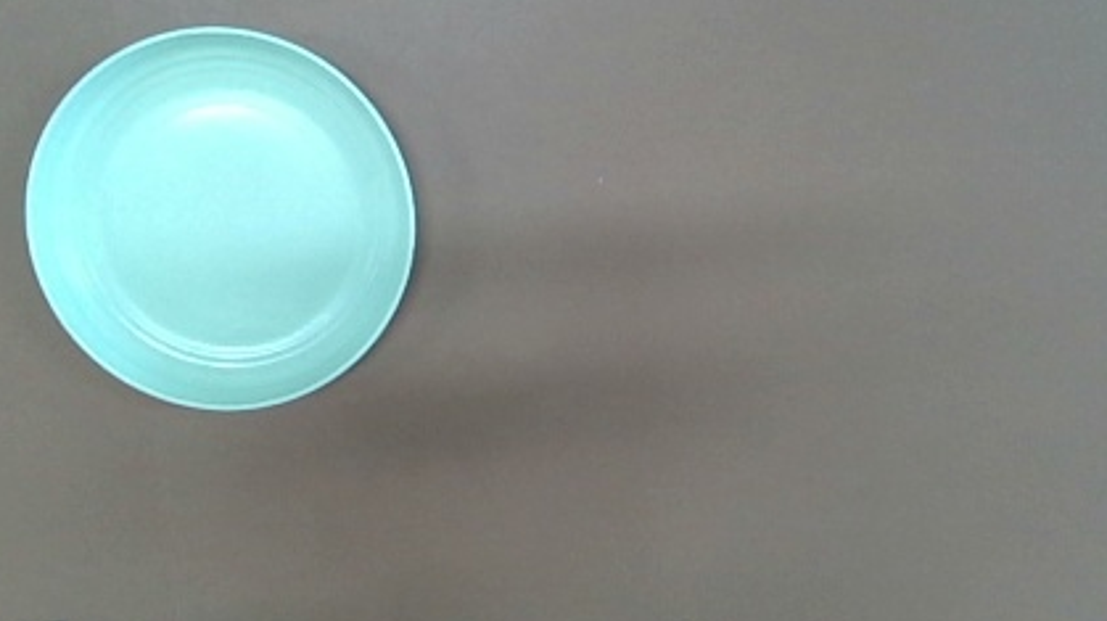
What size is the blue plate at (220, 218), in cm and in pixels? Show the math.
Actual span ≈ 19.9 cm
Opposite edges: (27, 218), (413, 218)
Apparent span = 413 - 27 = 386 px
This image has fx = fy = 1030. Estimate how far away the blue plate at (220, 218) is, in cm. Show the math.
Depth = focal length · actual span / apparent span = 1030 · 19.9 / 386 = 53.1 cm
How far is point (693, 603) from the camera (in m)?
0.60
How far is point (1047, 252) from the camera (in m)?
0.56
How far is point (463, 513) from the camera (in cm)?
58.4
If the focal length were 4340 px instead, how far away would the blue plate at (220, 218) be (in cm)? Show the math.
Depth = focal length · actual span / apparent span = 4340 · 19.9 / 386 = 223.7 cm
